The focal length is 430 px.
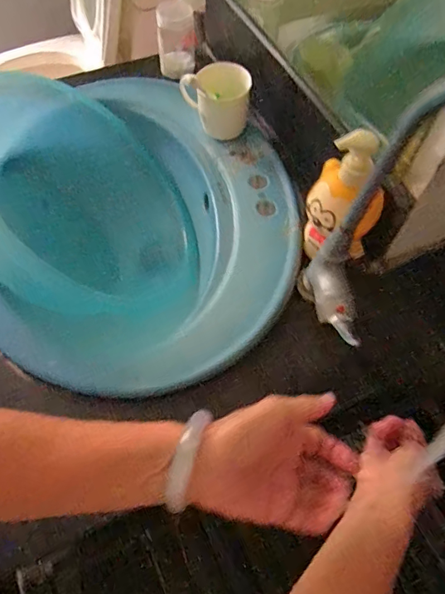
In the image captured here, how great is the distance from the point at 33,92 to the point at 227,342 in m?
0.449

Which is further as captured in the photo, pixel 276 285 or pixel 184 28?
pixel 184 28

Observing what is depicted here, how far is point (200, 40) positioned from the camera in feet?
2.422

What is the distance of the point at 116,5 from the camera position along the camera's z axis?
1031mm

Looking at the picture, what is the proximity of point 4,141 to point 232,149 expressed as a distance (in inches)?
13.01

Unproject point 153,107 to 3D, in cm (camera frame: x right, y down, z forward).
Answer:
(-10.8, -29.5, 66.4)

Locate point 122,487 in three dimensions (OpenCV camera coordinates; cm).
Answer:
(-6.7, 12.7, 28.4)

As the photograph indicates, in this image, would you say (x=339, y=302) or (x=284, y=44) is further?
(x=284, y=44)

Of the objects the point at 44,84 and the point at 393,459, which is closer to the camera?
the point at 393,459

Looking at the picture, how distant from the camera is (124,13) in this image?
1031mm

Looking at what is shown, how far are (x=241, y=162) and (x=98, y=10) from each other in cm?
75.7

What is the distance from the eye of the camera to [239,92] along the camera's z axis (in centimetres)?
58.2

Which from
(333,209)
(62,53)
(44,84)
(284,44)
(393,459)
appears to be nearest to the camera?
(393,459)

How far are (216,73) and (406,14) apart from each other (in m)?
0.414

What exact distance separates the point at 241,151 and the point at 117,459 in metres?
0.488

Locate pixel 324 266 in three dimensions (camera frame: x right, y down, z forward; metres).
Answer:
(0.113, -0.034, 0.473)

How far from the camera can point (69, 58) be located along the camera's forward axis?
1156mm

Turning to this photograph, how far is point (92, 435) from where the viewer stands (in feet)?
0.930

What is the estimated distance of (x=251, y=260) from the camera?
538 millimetres

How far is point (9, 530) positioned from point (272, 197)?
0.491 meters

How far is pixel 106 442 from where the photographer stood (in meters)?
0.281

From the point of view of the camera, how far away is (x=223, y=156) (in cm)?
63.0

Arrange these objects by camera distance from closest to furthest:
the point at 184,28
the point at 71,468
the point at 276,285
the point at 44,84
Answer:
the point at 71,468
the point at 276,285
the point at 44,84
the point at 184,28
